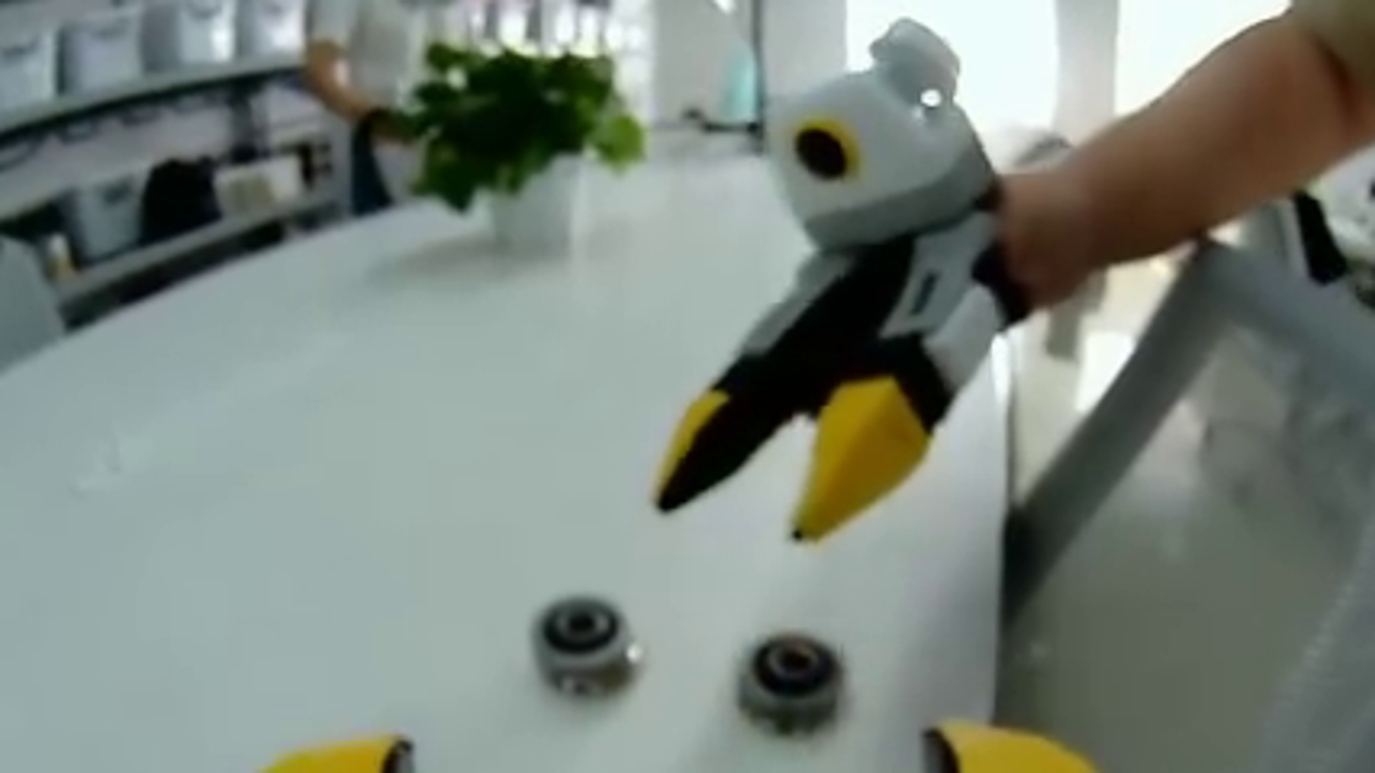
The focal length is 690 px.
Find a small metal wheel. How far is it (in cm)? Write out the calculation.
Location: (587, 655)
Edge pixels: (536, 645), (635, 645)
Size in pixels = 635 - 536 = 99 px
True size ≈ 3.9 cm
Depth = focal length × true size / size in pixels = 690 × 3.9 / 99 = 27.2 cm
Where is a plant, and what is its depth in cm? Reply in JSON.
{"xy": [494, 117], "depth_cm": 78.2}
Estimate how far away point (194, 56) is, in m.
1.545
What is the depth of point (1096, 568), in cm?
28.4
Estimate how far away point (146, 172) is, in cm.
165.3
